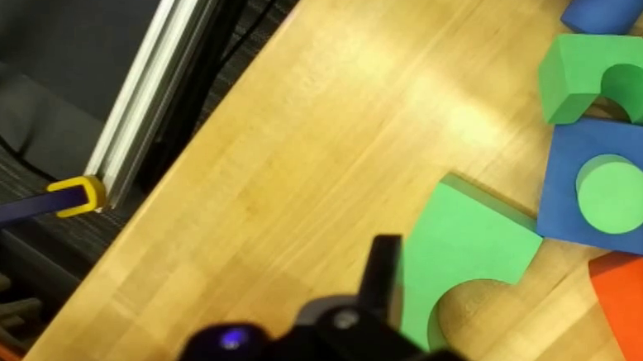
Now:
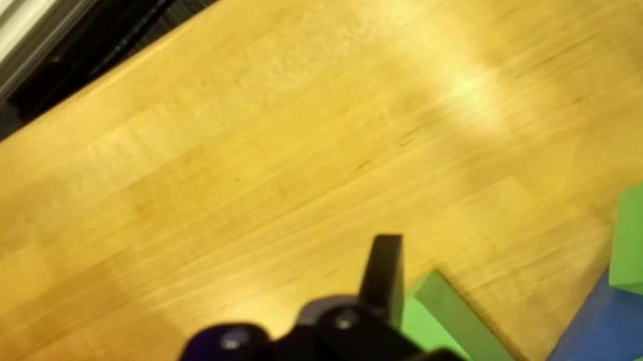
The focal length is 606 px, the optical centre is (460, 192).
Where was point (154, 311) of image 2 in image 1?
[280, 274]
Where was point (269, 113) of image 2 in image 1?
[311, 113]
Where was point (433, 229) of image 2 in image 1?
[438, 147]
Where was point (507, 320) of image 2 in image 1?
[506, 188]
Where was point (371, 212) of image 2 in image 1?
[396, 152]
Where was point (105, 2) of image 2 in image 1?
[179, 90]
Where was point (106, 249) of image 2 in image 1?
[235, 245]
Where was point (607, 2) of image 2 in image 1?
out of view
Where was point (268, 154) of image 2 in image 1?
[319, 140]
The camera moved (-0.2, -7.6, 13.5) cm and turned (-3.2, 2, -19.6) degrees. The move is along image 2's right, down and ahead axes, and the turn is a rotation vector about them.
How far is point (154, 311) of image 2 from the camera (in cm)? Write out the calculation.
In image 1: (280, 274)
Lens distortion: small
With the camera's turn undone = (280, 274) rotated by (3.2, -2, 19.6) degrees = (246, 172)
Shift in y = 172 - 311 = -139 px
Pixels from centre = 172 - 192 = -20 px
Depth = (focal length * move down - pixels from centre * move ahead) / shift = (606 * (-7.6) - (-20) * 13.5) / (-139) = (-4605.6 - (-270)) / (-139) = -4335.6 / (-139) = 31.2 cm
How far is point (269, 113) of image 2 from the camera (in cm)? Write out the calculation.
In image 1: (311, 113)
Lens distortion: small
With the camera's turn undone = (311, 113) rotated by (3.2, -2, 19.6) degrees = (329, 28)
Shift in y = 28 - 113 = -85 px
Pixels from centre = 28 - 192 = -164 px
Depth = (focal length * move down - pixels from centre * move ahead) / shift = (606 * (-7.6) - (-164) * 13.5) / (-85) = (-4605.6 - (-2214)) / (-85) = -2391.6 / (-85) = 28.1 cm
